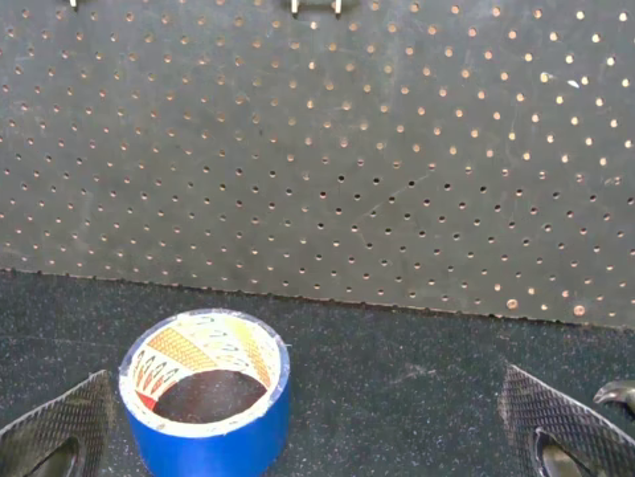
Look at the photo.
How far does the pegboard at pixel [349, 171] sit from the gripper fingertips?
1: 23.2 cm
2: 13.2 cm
1
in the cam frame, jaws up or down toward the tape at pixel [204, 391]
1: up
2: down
2
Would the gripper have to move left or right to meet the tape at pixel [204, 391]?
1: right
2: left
2
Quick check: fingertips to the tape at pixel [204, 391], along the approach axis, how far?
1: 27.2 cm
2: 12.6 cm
2
